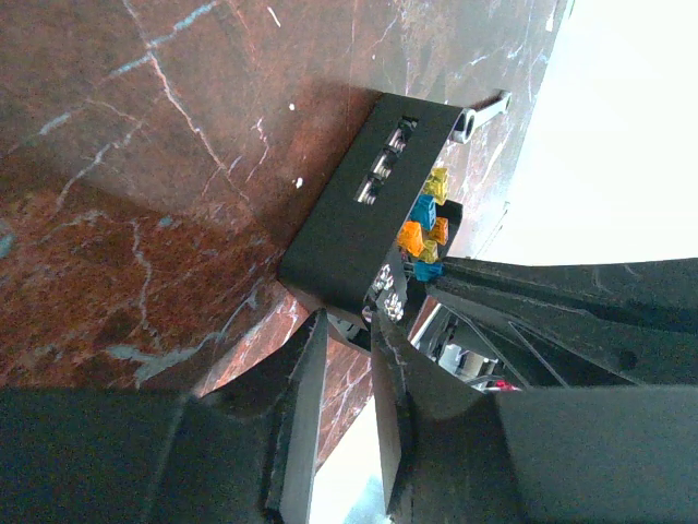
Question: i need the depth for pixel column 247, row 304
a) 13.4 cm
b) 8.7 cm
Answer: a)

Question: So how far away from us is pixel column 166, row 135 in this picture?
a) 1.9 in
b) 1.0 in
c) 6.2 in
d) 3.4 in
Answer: d)

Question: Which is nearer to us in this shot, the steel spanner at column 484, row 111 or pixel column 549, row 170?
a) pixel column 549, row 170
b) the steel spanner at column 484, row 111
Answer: b)

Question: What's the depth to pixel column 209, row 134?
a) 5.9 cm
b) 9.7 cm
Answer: b)

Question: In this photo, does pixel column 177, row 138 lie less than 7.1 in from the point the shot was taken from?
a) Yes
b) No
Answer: a)

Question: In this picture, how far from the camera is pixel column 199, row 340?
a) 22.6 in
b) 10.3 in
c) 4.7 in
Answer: c)

